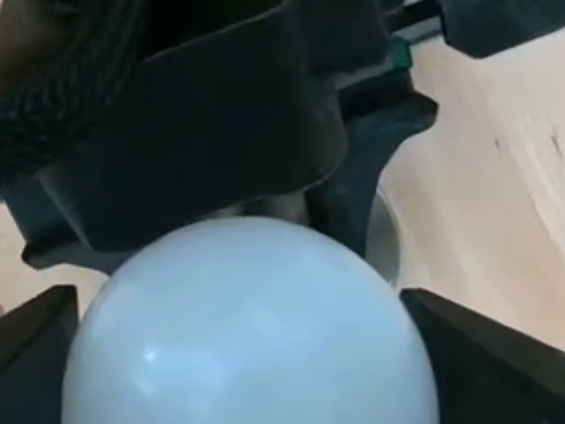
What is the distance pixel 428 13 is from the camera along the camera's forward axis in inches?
5.31

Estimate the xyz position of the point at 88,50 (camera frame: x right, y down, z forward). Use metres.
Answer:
(-0.023, -0.019, 0.067)

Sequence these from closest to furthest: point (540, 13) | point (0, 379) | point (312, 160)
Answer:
1. point (0, 379)
2. point (312, 160)
3. point (540, 13)

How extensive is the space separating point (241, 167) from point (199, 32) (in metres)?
0.022

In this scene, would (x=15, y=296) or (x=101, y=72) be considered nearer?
(x=101, y=72)

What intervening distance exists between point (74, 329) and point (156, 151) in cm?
3.5

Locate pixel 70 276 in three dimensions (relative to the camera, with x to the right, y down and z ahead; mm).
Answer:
(-85, 26, 227)

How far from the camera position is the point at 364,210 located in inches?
6.44

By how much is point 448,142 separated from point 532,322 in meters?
0.072

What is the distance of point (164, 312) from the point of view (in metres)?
0.081

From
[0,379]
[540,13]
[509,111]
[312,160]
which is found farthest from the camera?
[509,111]

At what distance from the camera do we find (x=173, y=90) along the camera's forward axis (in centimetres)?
7.7

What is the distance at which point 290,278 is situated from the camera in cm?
8.6

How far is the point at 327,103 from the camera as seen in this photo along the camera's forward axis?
0.087 m

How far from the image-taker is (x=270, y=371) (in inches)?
3.10

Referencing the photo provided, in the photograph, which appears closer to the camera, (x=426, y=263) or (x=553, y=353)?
(x=553, y=353)

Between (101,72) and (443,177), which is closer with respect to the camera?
(101,72)

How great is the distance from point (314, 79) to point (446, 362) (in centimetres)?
4.6

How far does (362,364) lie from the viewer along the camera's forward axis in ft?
0.273

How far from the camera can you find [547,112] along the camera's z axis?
0.736ft

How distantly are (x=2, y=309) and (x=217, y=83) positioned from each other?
0.193 metres

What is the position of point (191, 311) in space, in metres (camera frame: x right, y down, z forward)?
(-0.013, 0.014, 0.081)

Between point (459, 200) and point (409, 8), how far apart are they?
106mm
